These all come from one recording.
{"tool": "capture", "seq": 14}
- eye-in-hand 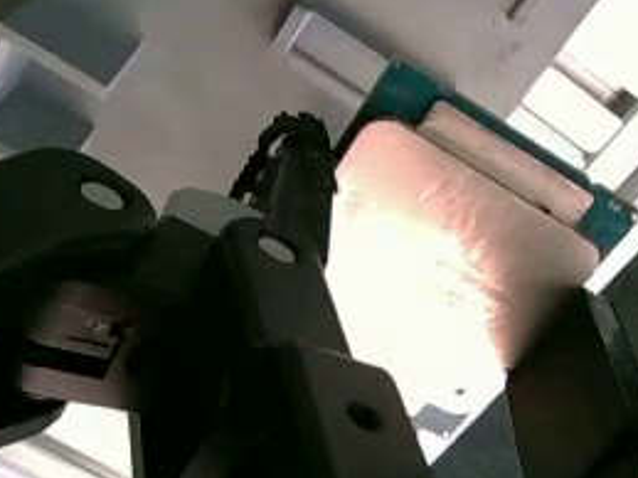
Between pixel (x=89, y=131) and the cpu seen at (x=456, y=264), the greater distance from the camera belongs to pixel (x=89, y=131).
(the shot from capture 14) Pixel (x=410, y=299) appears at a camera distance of 15.2 cm.
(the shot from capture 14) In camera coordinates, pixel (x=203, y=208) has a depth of 12.6 cm.
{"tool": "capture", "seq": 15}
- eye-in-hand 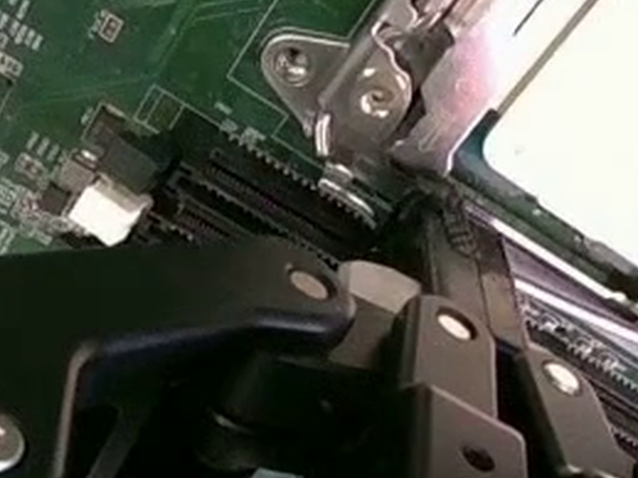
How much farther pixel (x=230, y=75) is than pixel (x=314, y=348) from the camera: 4.0 cm.
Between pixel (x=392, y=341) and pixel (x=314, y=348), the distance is 1.2 cm.
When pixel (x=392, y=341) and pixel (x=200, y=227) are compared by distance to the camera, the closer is pixel (x=392, y=341).
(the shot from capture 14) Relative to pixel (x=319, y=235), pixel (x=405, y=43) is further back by 17.4 cm.
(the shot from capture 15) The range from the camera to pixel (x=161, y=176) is 14.4 cm.
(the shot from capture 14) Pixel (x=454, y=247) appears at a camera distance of 14.7 cm.
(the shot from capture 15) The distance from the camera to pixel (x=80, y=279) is 9.8 cm.
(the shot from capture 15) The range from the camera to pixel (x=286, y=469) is 11.4 cm.
